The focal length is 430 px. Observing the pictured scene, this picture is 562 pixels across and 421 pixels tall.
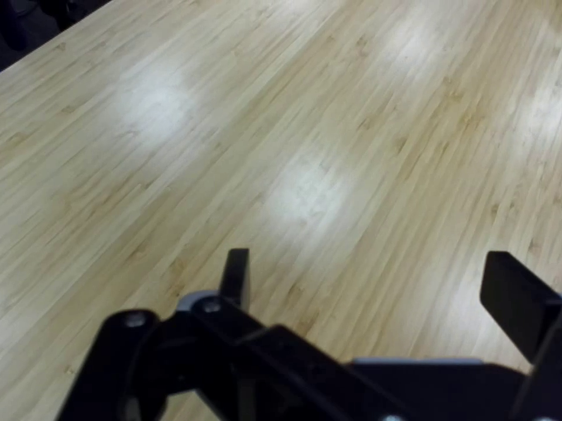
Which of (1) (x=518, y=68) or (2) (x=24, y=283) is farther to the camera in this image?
(1) (x=518, y=68)

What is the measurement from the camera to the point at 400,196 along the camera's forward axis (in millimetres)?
327

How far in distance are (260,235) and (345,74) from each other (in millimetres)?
176

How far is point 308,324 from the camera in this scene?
26.7cm

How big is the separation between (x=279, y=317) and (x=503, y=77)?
33.4 centimetres

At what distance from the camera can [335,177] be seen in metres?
0.323

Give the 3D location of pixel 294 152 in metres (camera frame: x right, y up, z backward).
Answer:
(0.010, 0.044, -0.326)

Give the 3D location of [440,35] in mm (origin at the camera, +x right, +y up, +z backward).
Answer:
(160, 176, -428)

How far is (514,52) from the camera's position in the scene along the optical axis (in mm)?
443

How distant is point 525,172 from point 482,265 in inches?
4.33

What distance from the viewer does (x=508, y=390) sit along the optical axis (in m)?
0.086

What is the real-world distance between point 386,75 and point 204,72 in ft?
0.534

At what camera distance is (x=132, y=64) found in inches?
12.88

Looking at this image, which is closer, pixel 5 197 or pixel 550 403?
pixel 550 403

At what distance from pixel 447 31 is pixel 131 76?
1.024ft

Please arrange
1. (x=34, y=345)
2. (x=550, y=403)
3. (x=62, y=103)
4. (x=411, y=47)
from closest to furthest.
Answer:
(x=550, y=403)
(x=34, y=345)
(x=62, y=103)
(x=411, y=47)

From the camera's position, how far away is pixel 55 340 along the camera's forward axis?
235 mm

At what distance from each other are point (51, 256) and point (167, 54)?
17.8cm

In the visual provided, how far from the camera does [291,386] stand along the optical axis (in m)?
0.081

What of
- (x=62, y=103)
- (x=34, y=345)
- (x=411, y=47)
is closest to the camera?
(x=34, y=345)

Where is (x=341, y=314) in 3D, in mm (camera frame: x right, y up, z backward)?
(38, -67, -274)

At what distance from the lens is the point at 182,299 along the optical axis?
23.5 centimetres

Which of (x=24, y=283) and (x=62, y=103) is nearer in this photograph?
(x=24, y=283)
